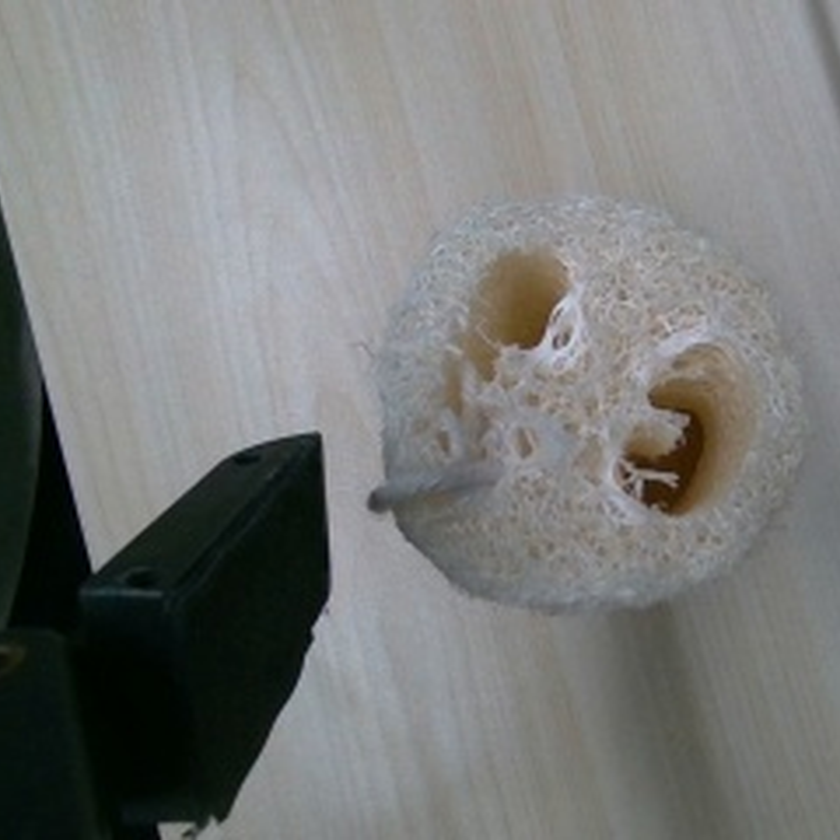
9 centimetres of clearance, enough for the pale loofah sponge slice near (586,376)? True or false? true
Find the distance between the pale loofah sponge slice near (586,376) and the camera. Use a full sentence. The depth of the pale loofah sponge slice near (586,376) is 10.4 centimetres.
